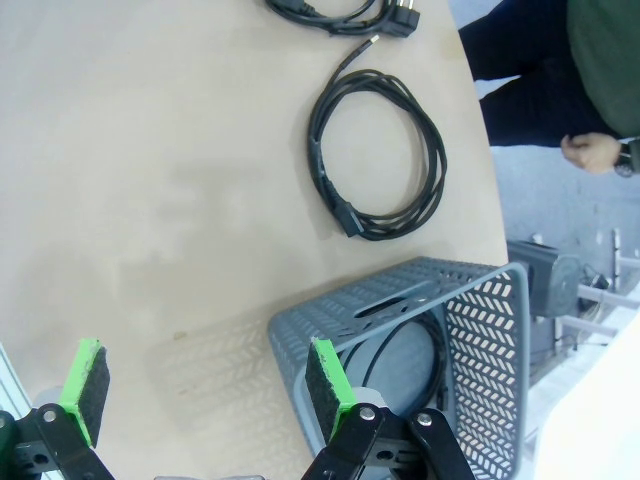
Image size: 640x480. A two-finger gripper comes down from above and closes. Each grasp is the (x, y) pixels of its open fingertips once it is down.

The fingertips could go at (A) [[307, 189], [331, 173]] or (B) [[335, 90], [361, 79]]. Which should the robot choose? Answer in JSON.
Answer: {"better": "A", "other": "too_narrow"}

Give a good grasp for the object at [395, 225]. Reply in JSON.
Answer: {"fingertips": [[313, 220], [366, 193]]}

